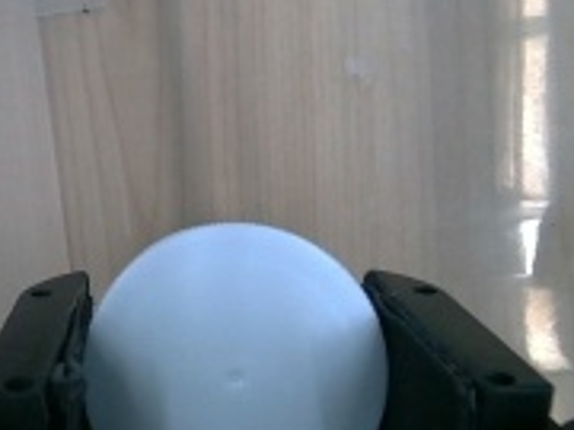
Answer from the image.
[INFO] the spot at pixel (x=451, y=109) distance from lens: 16 centimeters
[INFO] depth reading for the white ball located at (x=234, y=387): 9 centimeters
